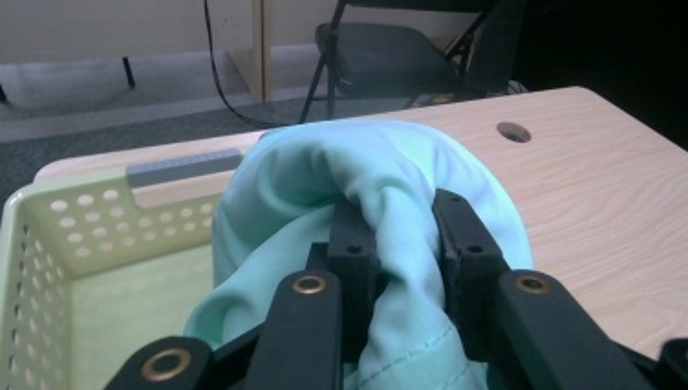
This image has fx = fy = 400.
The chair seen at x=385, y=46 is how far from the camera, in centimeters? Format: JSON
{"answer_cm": 124.7}
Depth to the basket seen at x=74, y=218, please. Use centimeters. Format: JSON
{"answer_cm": 27.7}
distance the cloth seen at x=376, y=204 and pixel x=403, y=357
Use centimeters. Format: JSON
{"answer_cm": 3.3}
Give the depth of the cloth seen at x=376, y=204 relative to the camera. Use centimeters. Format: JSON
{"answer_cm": 8.9}
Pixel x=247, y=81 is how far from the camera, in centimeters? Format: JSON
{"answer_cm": 170.2}
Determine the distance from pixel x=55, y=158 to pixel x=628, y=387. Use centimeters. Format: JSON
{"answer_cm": 157.7}
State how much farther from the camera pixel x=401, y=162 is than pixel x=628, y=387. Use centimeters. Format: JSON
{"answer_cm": 5.2}
